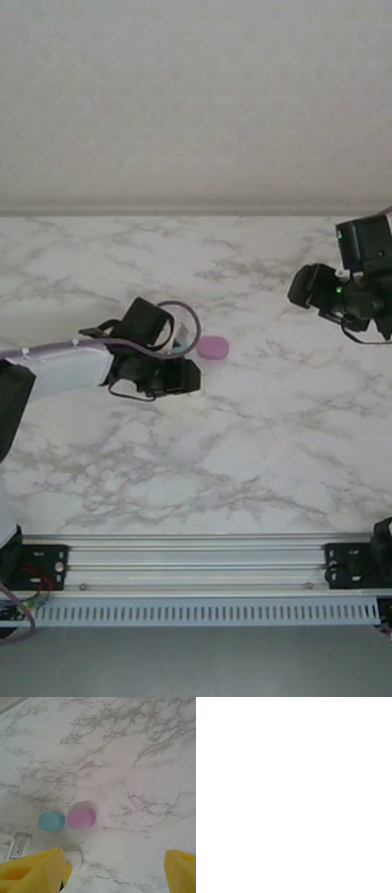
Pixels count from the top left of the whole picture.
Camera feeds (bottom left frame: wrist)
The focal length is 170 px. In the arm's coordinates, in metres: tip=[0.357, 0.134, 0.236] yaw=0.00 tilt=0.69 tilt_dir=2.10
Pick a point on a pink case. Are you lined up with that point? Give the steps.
Pink case: at (80, 819)
Where the gripper would land if lowered vertically: (163, 825)
Error right in the image ≈ -0.156 m
Error up in the image ≈ 0.012 m
Image right, in the arm's axes = (cos(yaw), sin(yaw)) = (cos(0.00), sin(0.00)) = (1.000, 0.000)
Image up, in the arm's axes = (-sin(yaw), cos(yaw)) = (0.000, 1.000)
Move = error right · image right + error up · image up = -0.156 · (1.000, 0.000) + 0.012 · (0.000, 1.000) = (-0.156, 0.012) m
New position = tip + move = (0.357, 0.134) + (-0.156, 0.012) = (0.201, 0.146) m
Distance to move = √((-0.156)² + 0.012²) = 0.156 m
Lined up (within 0.02 m)? 0.156 ≥ 0.02, so no
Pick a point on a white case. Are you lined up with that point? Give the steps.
White case: at (73, 859)
Where the gripper would land if lowered vertically: (163, 825)
Error right in the image ≈ -0.171 m
Error up in the image ≈ -0.066 m
Image right, in the arm's axes = (cos(yaw), sin(yaw)) = (cos(0.00), sin(0.00)) = (1.000, 0.000)
Image up, in the arm's axes = (-sin(yaw), cos(yaw)) = (0.000, 1.000)
Move = error right · image right + error up · image up = -0.171 · (1.000, 0.000) + (-0.066) · (0.000, 1.000) = (-0.171, -0.066) m
New position = tip + move = (0.357, 0.134) + (-0.171, -0.066) = (0.186, 0.068) m
Distance to move = √((-0.171)² + (-0.066)²) = 0.183 m
Lined up (within 0.02 m)? 0.183 ≥ 0.02, so no
